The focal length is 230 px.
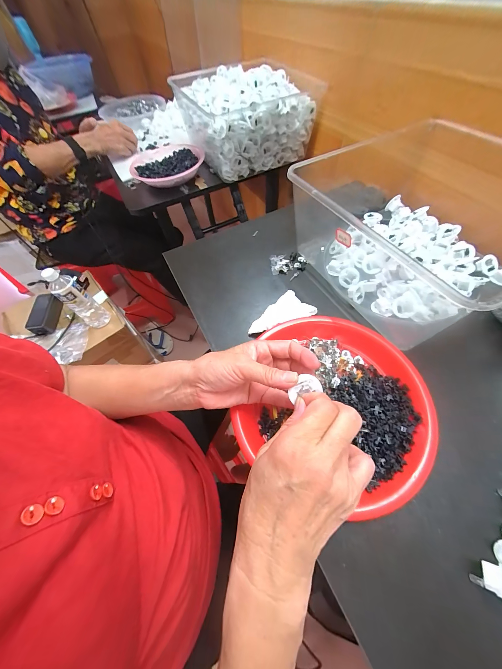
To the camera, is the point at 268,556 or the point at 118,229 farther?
the point at 118,229

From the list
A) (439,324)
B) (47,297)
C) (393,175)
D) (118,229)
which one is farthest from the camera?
(118,229)

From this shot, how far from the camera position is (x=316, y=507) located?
0.15m

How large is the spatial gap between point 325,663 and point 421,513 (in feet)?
3.30

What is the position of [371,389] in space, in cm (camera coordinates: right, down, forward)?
(15.4, 7.1, 29.8)

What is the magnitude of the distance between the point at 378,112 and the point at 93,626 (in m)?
0.82

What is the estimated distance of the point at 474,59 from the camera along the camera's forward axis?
326 millimetres

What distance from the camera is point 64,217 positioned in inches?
30.40

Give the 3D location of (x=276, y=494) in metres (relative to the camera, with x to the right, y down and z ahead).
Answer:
(0.017, 0.107, 0.156)

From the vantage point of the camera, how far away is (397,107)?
0.45 meters

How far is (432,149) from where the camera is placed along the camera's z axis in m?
0.40

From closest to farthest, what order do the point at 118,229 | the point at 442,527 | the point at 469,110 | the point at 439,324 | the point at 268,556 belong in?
the point at 268,556 < the point at 442,527 < the point at 439,324 < the point at 469,110 < the point at 118,229

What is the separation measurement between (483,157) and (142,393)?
0.58 metres

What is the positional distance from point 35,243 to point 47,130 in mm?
344

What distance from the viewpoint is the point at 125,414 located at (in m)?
0.29

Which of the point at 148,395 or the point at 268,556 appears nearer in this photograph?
the point at 268,556

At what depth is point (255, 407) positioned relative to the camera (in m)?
0.30

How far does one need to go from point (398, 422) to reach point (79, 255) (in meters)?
1.03

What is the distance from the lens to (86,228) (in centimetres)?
78.2

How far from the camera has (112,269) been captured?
135.5cm

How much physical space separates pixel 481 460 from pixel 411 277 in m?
0.27

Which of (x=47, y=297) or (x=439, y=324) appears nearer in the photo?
(x=439, y=324)

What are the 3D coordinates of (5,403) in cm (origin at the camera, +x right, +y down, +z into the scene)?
(-20.5, 5.8, 19.5)
